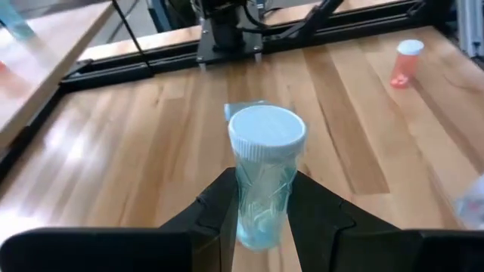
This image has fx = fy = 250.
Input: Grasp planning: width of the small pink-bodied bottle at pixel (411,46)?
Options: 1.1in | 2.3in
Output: 1.1in
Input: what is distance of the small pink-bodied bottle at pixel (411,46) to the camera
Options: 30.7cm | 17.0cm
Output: 30.7cm
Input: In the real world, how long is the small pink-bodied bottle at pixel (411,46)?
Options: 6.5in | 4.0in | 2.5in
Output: 2.5in
